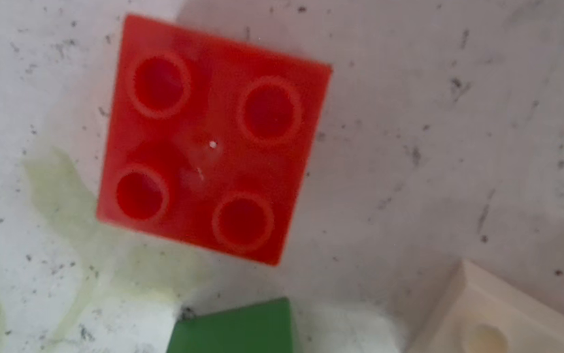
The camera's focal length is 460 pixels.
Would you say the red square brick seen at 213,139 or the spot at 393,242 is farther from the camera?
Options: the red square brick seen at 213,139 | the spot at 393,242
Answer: the spot at 393,242
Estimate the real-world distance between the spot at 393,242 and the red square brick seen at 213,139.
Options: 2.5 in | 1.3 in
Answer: 2.5 in
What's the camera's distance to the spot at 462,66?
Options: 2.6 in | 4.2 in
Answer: 4.2 in
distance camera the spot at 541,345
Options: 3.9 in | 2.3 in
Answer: 3.9 in
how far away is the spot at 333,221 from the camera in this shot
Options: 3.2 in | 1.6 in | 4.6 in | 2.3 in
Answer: 4.6 in
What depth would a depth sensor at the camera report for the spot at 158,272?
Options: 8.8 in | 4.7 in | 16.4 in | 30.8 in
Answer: 4.7 in
